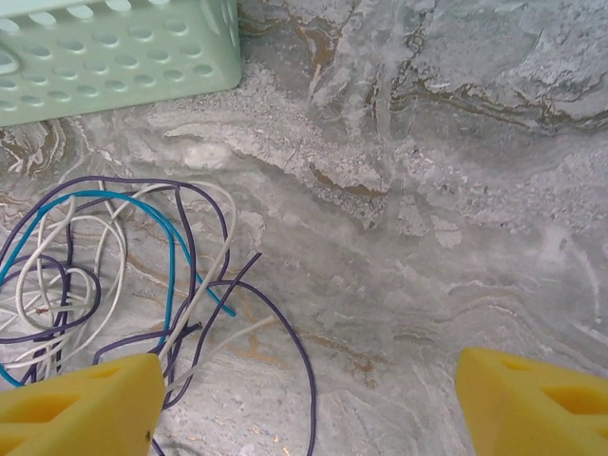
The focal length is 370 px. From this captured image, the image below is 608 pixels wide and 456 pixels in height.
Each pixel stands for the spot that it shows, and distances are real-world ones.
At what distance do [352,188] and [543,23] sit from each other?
0.131 meters

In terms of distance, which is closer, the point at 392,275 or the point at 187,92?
the point at 392,275

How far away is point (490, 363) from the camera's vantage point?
0.080 m

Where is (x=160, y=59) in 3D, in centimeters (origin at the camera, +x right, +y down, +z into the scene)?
(-6.4, -7.5, 16.3)

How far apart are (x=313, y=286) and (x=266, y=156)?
7.0cm

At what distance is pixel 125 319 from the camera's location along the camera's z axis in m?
0.177

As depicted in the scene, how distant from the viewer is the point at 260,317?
17.1 cm

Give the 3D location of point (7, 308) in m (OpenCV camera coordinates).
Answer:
(-0.151, 0.040, 0.186)

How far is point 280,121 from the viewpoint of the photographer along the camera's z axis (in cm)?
19.2

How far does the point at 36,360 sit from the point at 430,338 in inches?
6.54

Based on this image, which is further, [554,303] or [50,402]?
[554,303]

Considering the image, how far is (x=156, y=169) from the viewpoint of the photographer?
0.635 feet

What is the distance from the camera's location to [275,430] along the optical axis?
0.159 meters

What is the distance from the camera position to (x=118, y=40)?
0.482 ft

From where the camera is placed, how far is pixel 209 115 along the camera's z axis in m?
0.197

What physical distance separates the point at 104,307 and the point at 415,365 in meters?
0.148

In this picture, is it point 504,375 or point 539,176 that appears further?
point 539,176
